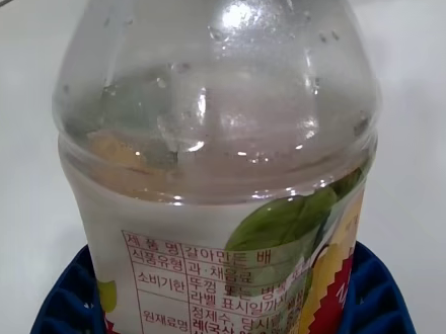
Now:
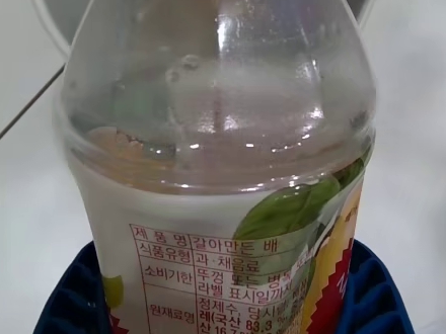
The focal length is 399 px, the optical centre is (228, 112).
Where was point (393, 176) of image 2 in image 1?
out of view
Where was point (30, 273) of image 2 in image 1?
[17, 145]
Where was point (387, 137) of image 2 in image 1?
out of view
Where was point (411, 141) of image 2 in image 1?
out of view
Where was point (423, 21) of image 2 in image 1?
out of view
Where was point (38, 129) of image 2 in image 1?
out of view
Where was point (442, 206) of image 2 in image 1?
out of view
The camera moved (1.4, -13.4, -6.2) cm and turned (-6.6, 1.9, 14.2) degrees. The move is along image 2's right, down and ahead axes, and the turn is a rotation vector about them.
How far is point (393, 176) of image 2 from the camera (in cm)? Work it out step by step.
In image 1: out of view, so can't triangulate
Depth by eye ≈ 45.1 cm
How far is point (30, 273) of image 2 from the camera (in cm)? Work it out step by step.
In image 1: (17, 145)
Lens distortion: small
Corrected for the turn = (17, 145) rotated by (6.6, -1.9, -14.2) degrees = (11, 152)
Shift in y = 152 - 273 = -121 px
Pixels from centre = 152 - 112 = 40 px
Depth = (focal length · move down - pixels from centre · move ahead) / shift = (399 · (-13.4) - 40 · (-6.2)) / (-121) = (-5346.6 - (-248)) / (-121) = -5098.6 / (-121) = 42.1 cm
